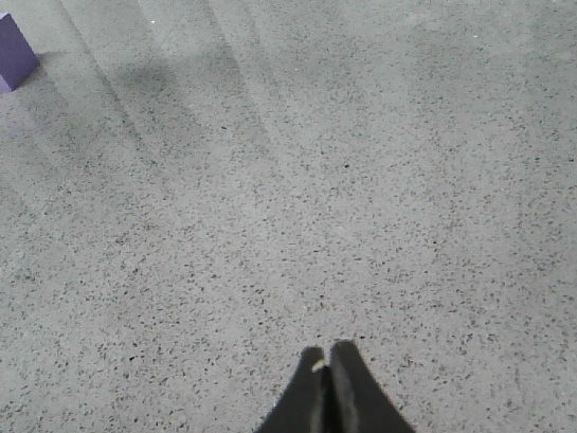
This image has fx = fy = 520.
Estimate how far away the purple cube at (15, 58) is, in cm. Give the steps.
Physical span ~ 6.9 cm
Endpoints: (15, 23), (15, 88)
Apparent span = 88 - 23 = 65 px
Distance = focal length * physical span / apparent span = 520 * 6.9 / 65 = 55.2 cm
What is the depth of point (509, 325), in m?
0.268
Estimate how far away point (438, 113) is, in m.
0.399
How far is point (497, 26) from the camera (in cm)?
47.0
